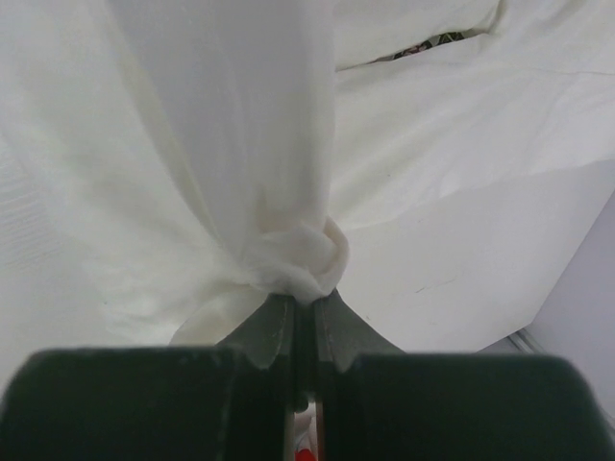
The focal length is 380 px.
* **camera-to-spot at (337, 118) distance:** 8.6in
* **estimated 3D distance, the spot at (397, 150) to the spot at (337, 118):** 2.2in
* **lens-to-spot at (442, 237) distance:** 14.4in
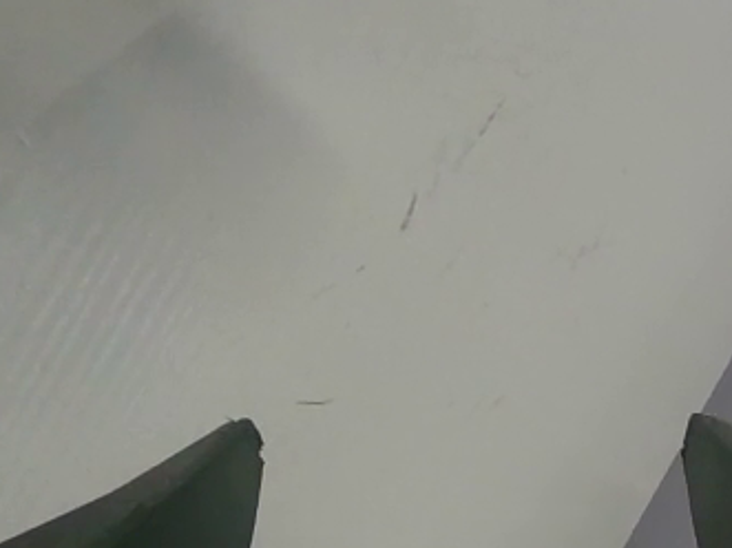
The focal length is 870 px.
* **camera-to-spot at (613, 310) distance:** 15.0in
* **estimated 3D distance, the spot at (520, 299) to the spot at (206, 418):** 5.3in
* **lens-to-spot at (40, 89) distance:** 7.8in
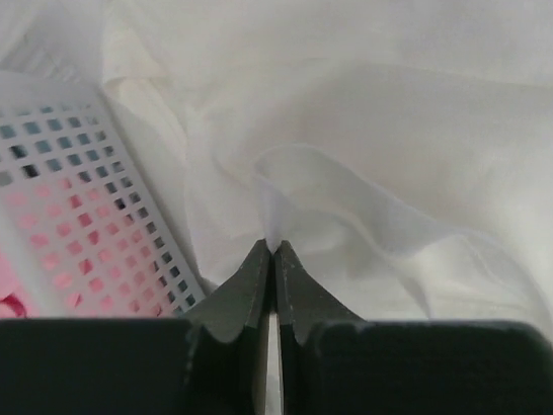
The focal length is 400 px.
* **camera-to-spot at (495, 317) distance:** 6.8in
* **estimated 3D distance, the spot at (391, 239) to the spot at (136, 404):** 6.5in
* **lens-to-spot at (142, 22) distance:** 8.5in
